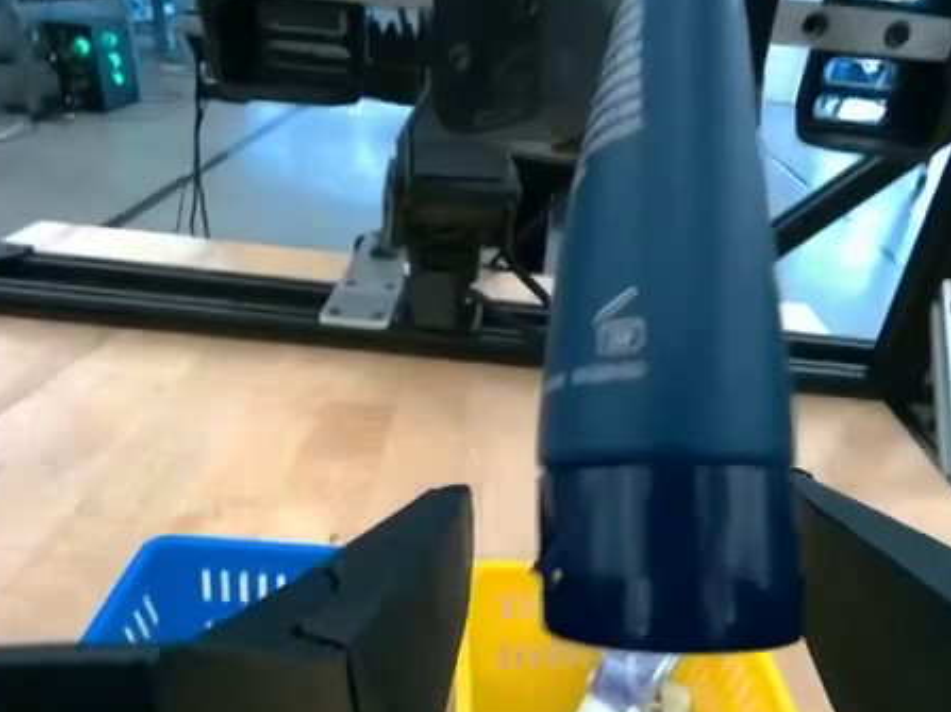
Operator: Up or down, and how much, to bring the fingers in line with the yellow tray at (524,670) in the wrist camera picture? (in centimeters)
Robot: down: 15.4
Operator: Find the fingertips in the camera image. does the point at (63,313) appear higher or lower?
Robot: higher
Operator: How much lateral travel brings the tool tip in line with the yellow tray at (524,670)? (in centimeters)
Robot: left: 2.4
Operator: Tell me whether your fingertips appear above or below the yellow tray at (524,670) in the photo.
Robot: above
